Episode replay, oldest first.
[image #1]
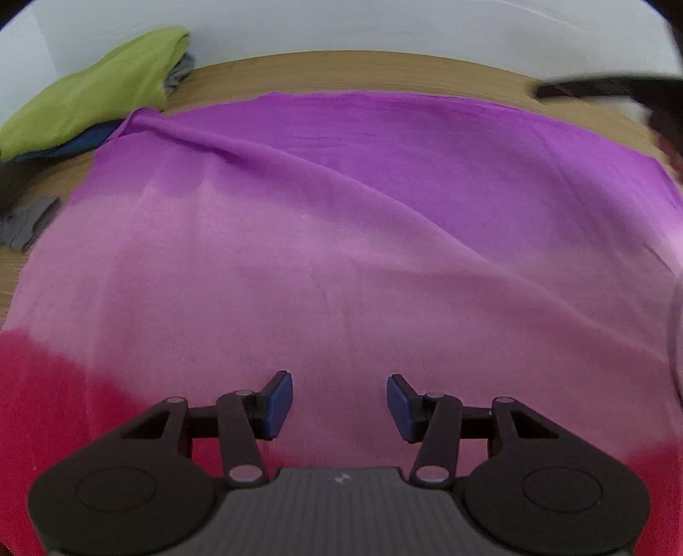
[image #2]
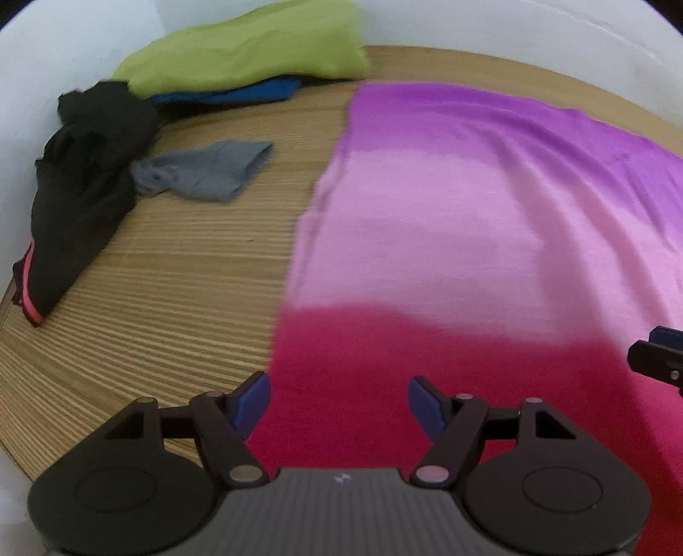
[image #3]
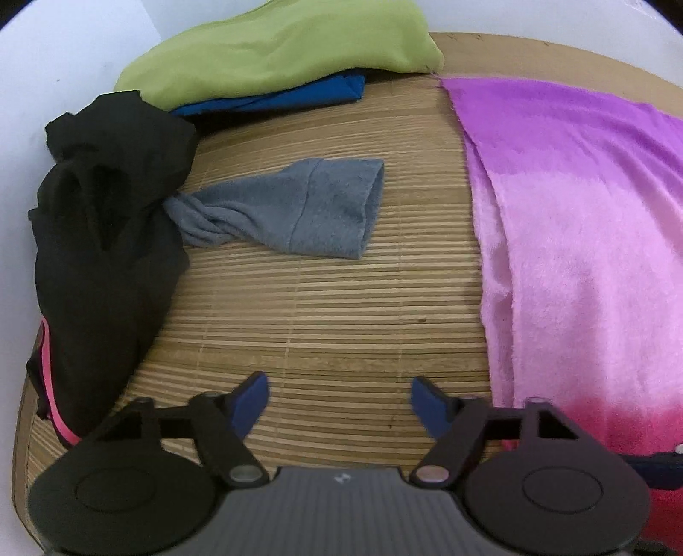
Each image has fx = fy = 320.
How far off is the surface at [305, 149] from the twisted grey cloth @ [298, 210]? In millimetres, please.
about 92 millimetres

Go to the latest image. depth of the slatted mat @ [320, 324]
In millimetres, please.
about 189 millimetres

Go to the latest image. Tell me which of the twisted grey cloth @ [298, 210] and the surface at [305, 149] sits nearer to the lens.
the twisted grey cloth @ [298, 210]

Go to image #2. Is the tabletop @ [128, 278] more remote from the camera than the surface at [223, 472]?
yes

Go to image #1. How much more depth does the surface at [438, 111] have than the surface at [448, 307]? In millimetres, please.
about 131 millimetres

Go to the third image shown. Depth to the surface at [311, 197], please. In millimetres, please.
about 231 millimetres

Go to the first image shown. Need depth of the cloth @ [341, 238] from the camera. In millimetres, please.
about 238 millimetres

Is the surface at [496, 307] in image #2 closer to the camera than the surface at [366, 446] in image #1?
no

